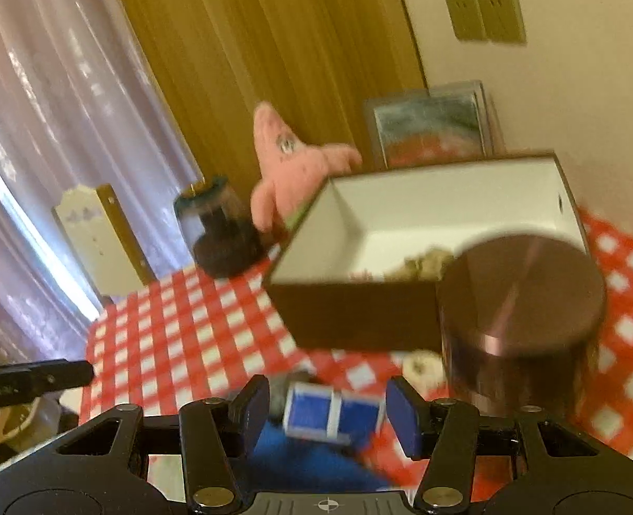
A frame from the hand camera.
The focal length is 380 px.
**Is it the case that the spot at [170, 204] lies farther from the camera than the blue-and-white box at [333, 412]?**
Yes.

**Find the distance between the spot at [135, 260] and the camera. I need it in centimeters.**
I'd estimate 105cm.

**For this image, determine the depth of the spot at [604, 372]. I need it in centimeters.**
Estimated at 31cm.

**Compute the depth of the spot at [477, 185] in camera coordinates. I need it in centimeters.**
51cm from the camera.

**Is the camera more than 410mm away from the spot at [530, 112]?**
Yes.

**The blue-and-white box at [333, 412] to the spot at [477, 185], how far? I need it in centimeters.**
That's roughly 36cm.

